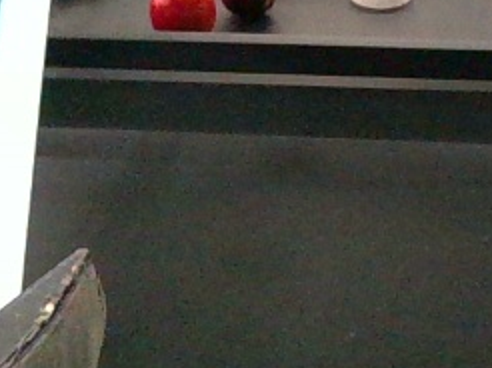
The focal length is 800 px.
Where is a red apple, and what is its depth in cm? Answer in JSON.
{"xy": [181, 3], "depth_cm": 109.5}
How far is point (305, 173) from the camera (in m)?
0.86
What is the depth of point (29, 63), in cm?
31.9
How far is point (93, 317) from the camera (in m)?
0.10
